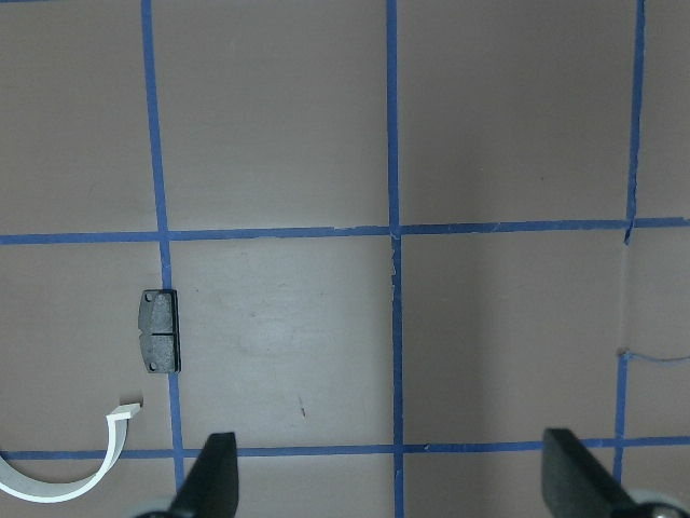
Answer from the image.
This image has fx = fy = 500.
[request] How far are pixel (96, 464) and the block at (159, 331) from each other?
[reply] Around 17.2 cm
[request] What's the 3D distance pixel (352, 98) to pixel (88, 285)?
[reply] Around 33.5 cm
[request] Range to the block at (159, 331)?
[reply] Around 52.3 cm
[request] I want to know how far pixel (160, 75) is from the camera.
[reply] Around 49.9 cm
[request] Is pixel (88, 285) nearer than 20 cm to the camera or not?
[reply] No
[request] please estimate depth for pixel (398, 40)
[reply] Around 49.3 cm
